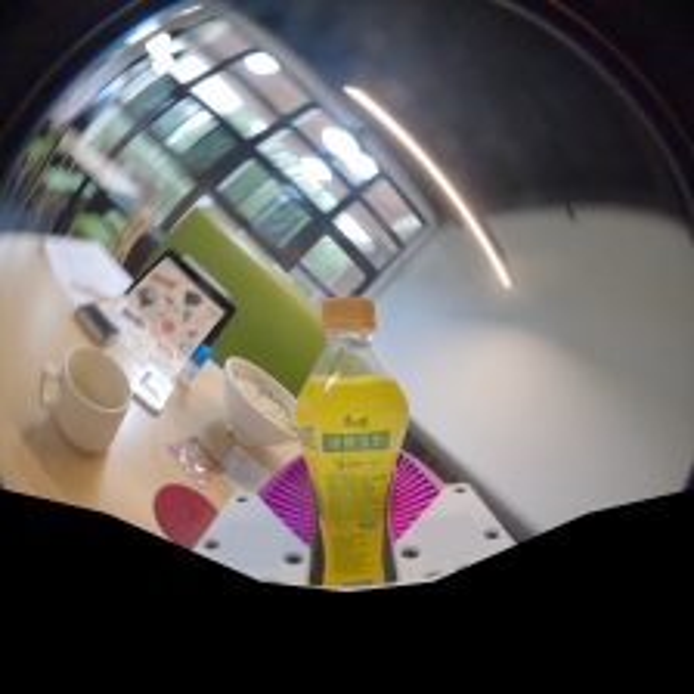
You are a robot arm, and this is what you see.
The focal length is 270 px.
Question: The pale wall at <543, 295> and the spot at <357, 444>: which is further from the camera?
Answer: pale wall

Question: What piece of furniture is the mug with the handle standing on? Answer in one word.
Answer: Table

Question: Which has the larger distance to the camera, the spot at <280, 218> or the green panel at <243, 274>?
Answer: spot at <280, 218>

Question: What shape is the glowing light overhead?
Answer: It is a long, thin strip that looks curved in this view.

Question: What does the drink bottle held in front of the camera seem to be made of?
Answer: It seems to be made of clear plastic.

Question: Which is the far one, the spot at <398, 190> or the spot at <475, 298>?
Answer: spot at <398, 190>

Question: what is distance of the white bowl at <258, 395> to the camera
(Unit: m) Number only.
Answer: 0.46

